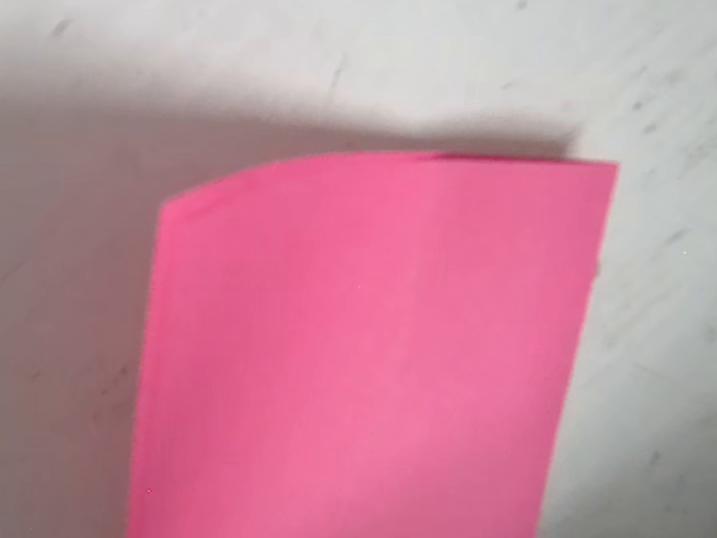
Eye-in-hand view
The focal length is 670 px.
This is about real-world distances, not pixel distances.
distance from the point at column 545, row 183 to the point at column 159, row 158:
5.0 centimeters.
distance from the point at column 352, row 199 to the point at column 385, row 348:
1.9 centimeters.
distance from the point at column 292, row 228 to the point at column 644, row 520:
7.4 centimeters.
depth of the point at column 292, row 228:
8.3 centimeters.
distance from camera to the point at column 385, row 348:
9.3 centimeters.
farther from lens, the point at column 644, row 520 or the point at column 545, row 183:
The point at column 644, row 520.
